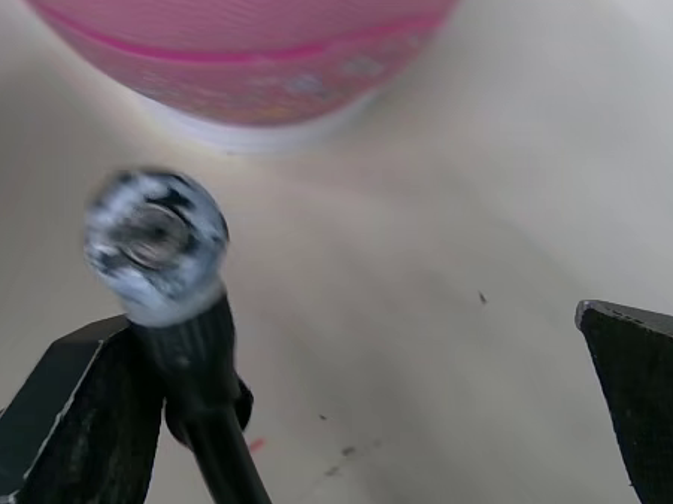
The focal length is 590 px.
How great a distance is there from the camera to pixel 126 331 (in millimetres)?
80

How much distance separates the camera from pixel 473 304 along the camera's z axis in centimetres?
21.3

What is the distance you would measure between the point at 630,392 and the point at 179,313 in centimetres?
6.7

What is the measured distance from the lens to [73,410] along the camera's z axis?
63mm

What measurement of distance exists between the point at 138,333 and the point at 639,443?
74mm

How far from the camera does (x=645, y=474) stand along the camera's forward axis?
3.24 inches

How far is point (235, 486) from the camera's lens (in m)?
0.085

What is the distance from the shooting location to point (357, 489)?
0.180 meters

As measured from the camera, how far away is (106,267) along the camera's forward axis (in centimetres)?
7.6

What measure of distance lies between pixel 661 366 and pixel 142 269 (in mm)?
71

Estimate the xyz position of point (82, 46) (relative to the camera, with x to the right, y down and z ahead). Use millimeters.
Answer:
(-79, -64, 182)

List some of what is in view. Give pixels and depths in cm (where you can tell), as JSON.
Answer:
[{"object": "ball", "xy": [249, 8]}, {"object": "thin black hose", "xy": [220, 425], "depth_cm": 8.5}]

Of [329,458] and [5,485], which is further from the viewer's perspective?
[329,458]

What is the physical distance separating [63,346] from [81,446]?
15 mm

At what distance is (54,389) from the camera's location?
64 mm

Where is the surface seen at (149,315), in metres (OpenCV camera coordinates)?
(-0.025, 0.009, 0.077)
